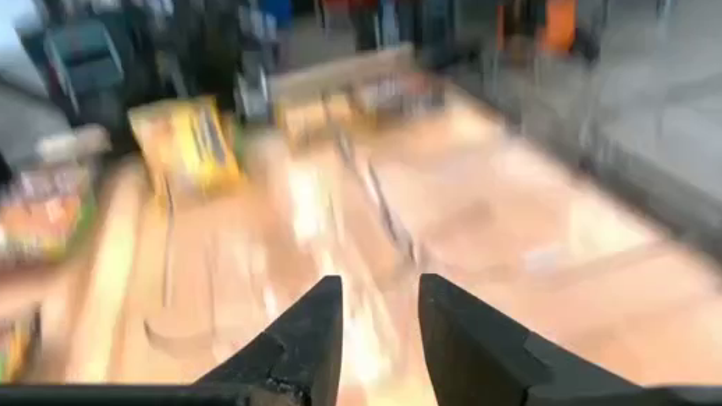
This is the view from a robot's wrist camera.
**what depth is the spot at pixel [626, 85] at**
2.46 m

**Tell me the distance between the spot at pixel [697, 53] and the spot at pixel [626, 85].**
0.55 m

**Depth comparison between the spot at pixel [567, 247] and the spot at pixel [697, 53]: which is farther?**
The spot at pixel [697, 53]

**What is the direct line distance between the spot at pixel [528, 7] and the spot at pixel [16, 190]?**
2.83 m

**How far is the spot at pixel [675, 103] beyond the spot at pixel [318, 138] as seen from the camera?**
1.58 m

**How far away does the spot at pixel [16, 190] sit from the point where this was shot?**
0.59 m

